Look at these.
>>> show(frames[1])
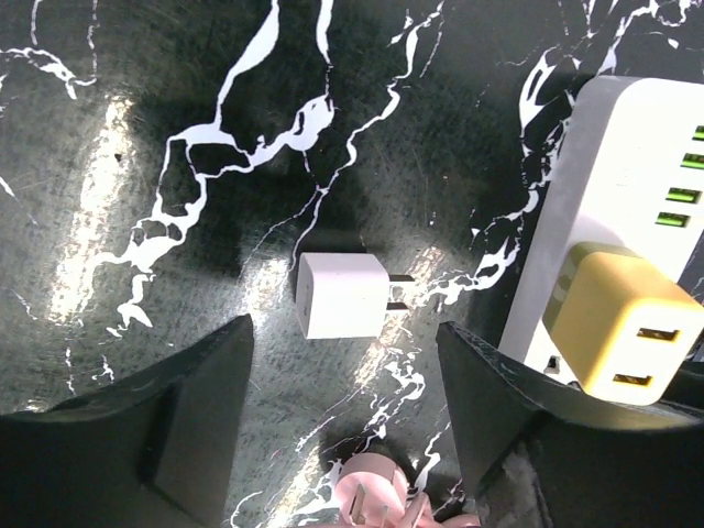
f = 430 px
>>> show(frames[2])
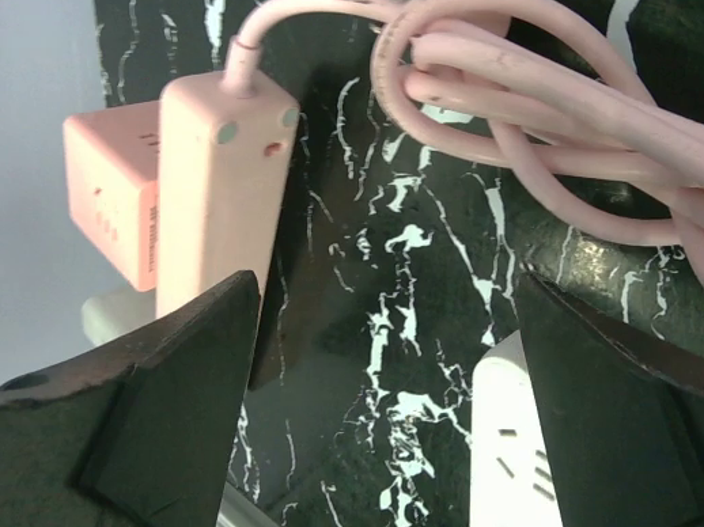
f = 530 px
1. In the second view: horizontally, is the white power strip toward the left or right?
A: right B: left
A
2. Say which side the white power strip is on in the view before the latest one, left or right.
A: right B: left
A
